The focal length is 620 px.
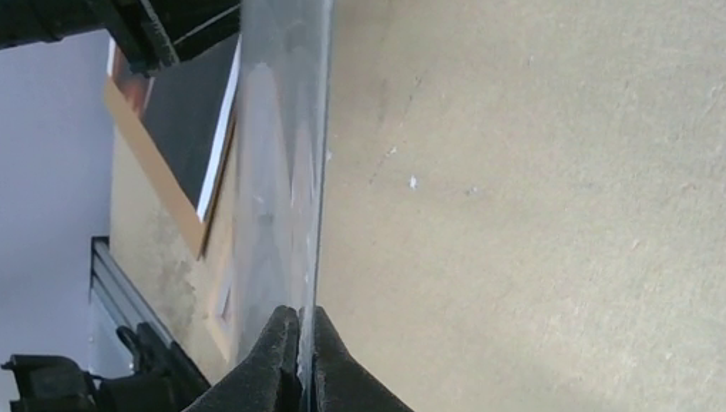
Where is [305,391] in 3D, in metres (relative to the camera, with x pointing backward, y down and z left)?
(-0.094, 0.029, 0.009)

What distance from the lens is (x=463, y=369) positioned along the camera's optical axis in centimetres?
28.1

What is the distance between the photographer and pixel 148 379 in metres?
0.522

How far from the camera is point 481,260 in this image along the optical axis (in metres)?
0.272

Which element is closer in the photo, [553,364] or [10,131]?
[553,364]

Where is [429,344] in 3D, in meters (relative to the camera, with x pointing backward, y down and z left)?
(-0.297, 0.067, -0.031)

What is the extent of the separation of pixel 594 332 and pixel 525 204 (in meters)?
0.056

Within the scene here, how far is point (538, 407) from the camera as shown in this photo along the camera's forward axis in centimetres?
24.9

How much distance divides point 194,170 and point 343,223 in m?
0.196

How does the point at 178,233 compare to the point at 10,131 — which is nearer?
the point at 178,233

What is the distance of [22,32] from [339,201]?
0.614ft

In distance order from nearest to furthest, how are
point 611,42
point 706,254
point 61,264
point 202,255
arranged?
1. point 706,254
2. point 611,42
3. point 202,255
4. point 61,264

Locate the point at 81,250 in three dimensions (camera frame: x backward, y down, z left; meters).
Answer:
(-0.739, 0.054, 0.350)

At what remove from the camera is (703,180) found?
20.3 cm

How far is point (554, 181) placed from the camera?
0.243 meters

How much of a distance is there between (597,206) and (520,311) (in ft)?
0.177

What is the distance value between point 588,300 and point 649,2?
0.103 meters

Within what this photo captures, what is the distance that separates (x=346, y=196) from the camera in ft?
1.127

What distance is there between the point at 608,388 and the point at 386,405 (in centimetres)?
17.0

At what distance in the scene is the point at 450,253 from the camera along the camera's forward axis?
0.286 meters

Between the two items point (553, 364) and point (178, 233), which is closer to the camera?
point (553, 364)

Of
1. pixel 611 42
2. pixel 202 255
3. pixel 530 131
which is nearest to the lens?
pixel 611 42

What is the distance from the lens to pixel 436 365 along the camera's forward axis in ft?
0.963
